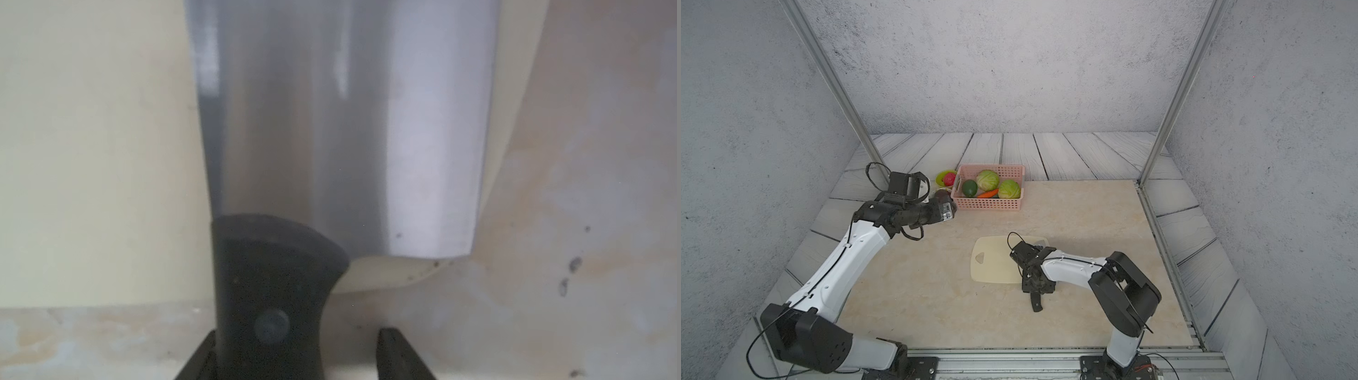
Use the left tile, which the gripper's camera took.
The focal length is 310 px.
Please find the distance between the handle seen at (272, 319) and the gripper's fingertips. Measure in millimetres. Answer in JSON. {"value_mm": 26}
